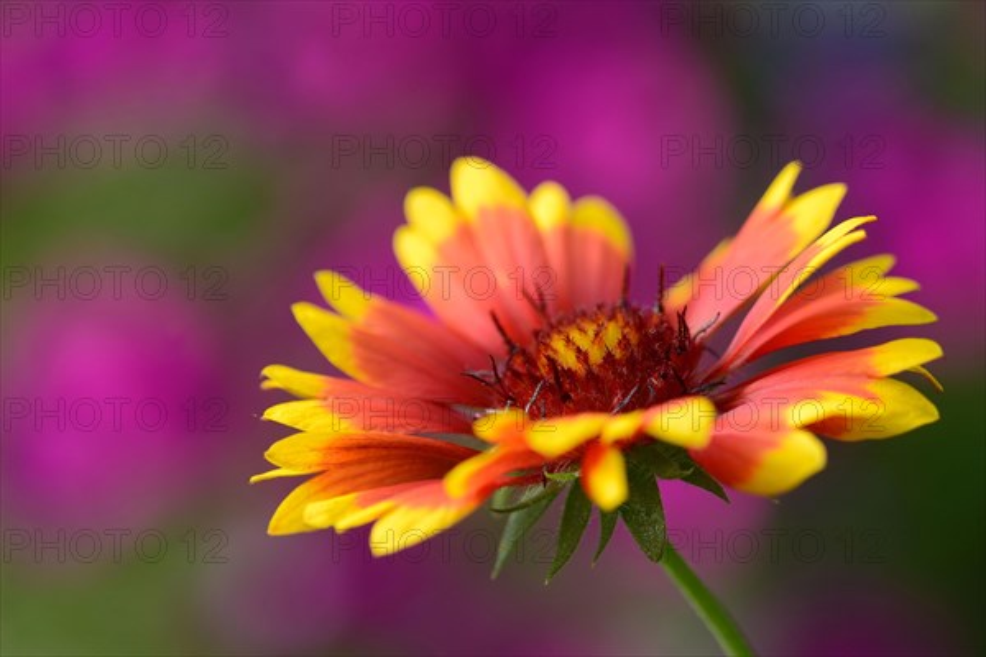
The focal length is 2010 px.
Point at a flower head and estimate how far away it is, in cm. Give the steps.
Location: (585, 365)
Edges: (265, 414), (930, 321)
Size in pixels = √((930 − 265)² + (414 − 321)²) = 671 px
Physical size ≈ 7.4 cm
Depth = focal length × physical size / size in pixels = 2010 × 7.4 / 671 = 22.2 cm
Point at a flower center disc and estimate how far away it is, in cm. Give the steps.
Location: (598, 363)
Edges: (492, 381), (697, 350)
Size in pixels = √((697 − 492)² + (381 − 350)²) = 207 px
Physical size ≈ 2.3 cm
Depth = focal length × physical size / size in pixels = 2010 × 2.3 / 207 = 22.3 cm
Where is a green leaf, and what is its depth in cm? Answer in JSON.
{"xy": [645, 511], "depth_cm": 19.4}
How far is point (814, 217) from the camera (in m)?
0.225
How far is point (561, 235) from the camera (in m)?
0.255
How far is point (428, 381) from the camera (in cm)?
23.6
